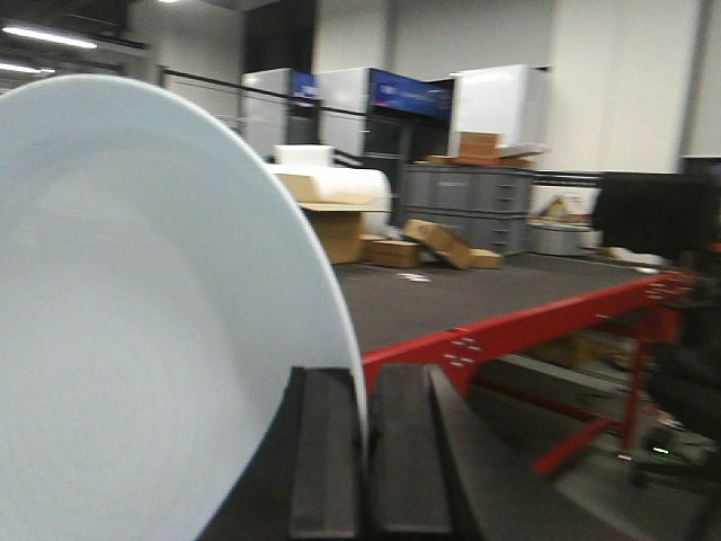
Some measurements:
(1) For this image, determine the depth of the round pale blue-white plastic plate at column 148, row 317. Give it in cm.
Solution: Around 16.8 cm.
(2) Depth reading at the point at column 294, row 275, in cm?
Solution: Around 13.8 cm.
(3) Work out how far the point at column 460, row 480 is from the camera's viewpoint. Give it in cm.
Solution: Around 7.9 cm.
(4) How much distance separates the camera from the point at column 335, row 320, in cm?
Solution: Around 12.6 cm.
